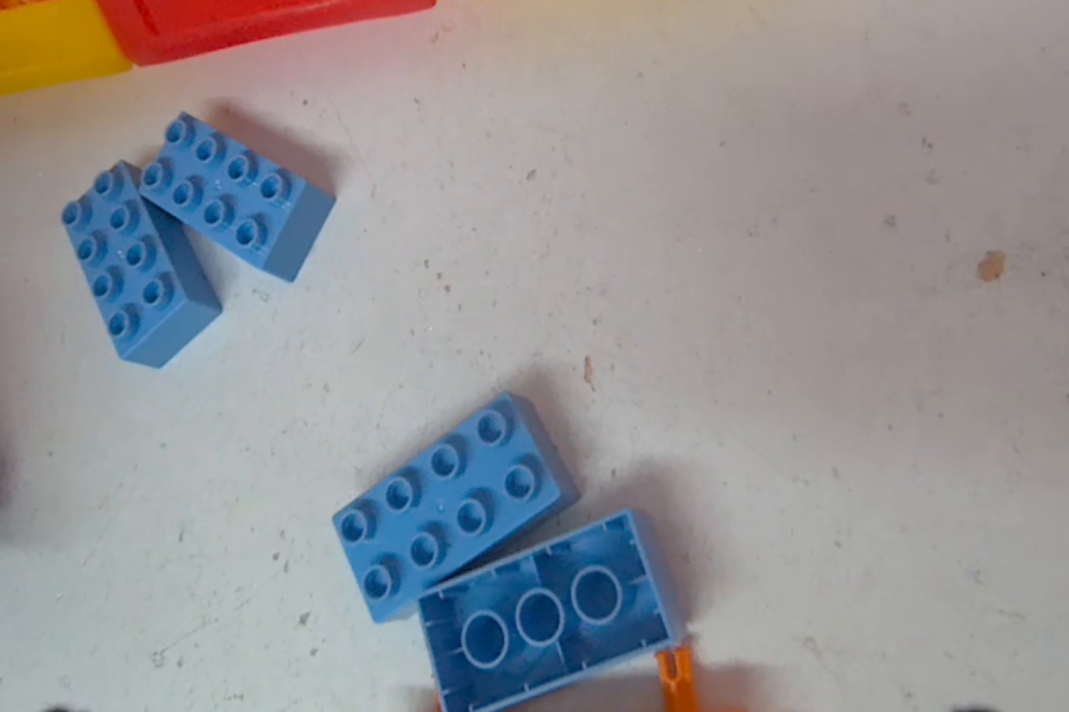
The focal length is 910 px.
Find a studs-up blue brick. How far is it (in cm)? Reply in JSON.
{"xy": [489, 480], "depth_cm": 25.3}
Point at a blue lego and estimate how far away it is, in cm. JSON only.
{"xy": [219, 188], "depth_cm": 31.3}
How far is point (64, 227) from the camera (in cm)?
35.9
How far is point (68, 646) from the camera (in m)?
0.31
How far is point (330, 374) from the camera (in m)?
0.30
